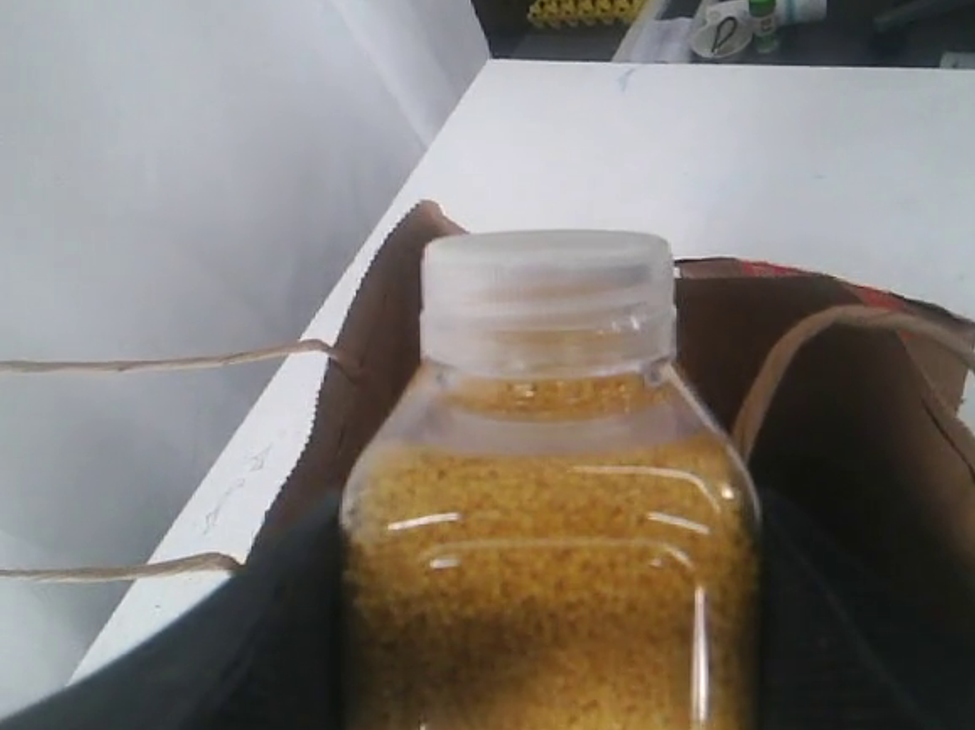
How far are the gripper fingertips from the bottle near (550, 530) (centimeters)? Around 3.3 centimeters, I'd say.
